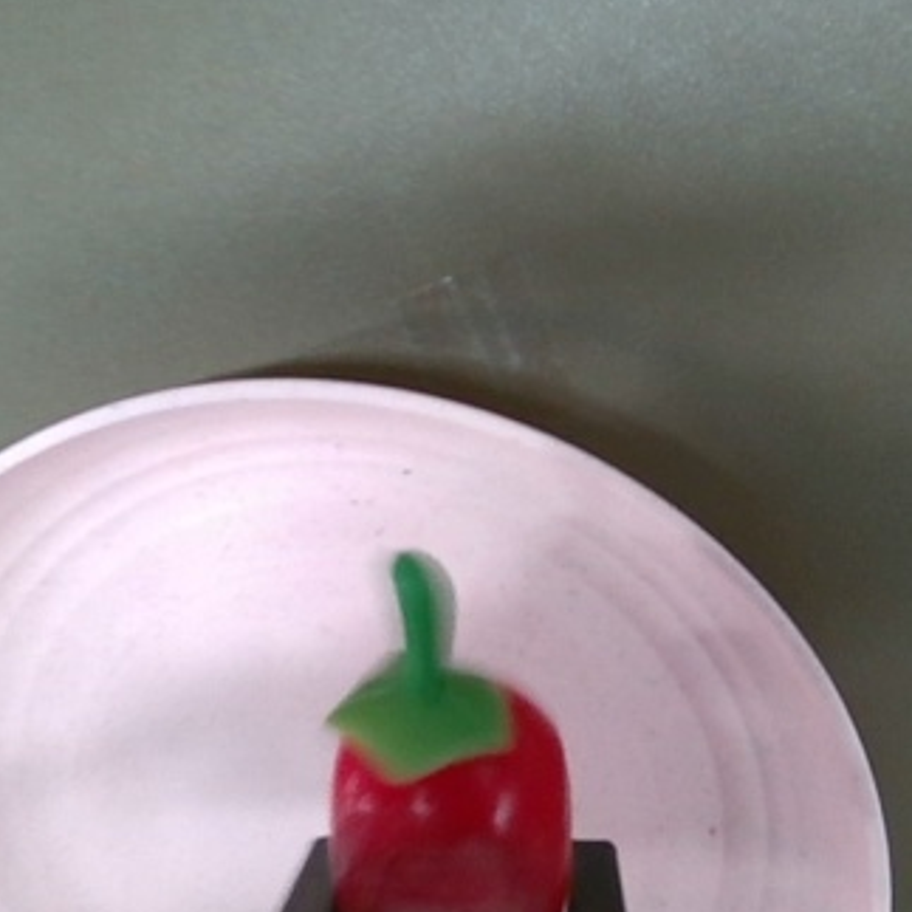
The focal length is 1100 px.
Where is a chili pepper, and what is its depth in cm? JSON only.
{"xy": [441, 848], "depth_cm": 13.2}
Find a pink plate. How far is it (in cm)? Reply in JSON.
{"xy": [72, 679], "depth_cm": 20.9}
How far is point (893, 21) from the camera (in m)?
0.167
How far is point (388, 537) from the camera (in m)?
0.195
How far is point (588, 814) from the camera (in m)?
0.209
